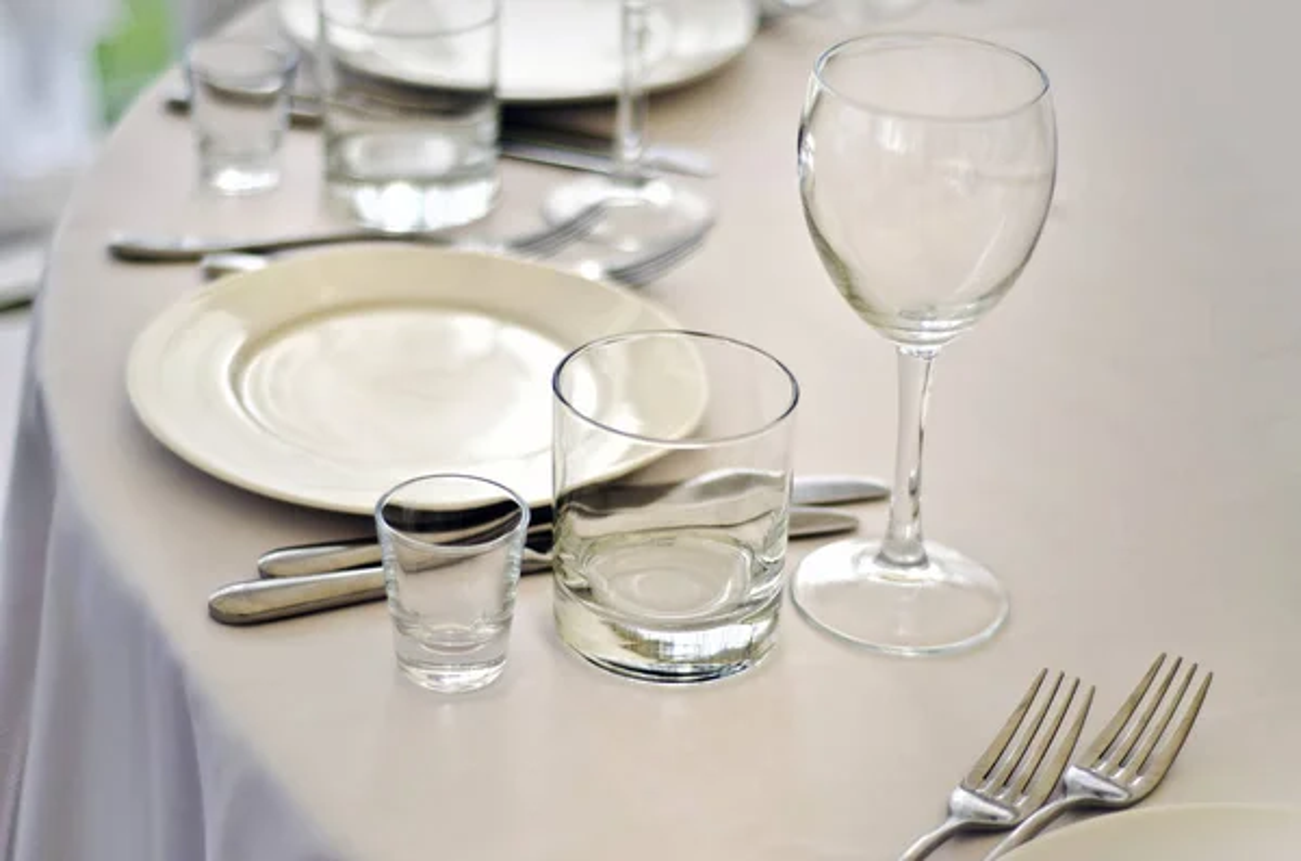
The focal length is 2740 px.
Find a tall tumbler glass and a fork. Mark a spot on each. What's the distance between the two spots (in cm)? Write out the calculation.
Tall tumbler glass: at (671, 502), depth ≈ 88.0 cm
Fork: at (586, 270), depth ≈ 112.8 cm
Offset across the image ≈ 9.5 cm
Depth offset = 112.8 - 88.0 = 24.8 cm
Total distance = sqrt(offset across the image^2 + depth offset^2) = sqrt(9.5^2 + 24.8^2) = 26.6 cm
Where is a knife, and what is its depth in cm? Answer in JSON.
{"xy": [371, 580], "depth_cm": 88.3}
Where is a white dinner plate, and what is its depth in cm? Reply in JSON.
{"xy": [389, 374], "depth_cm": 102.7}
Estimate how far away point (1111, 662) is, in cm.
87.4
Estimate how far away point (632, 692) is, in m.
0.85
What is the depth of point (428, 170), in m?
1.19
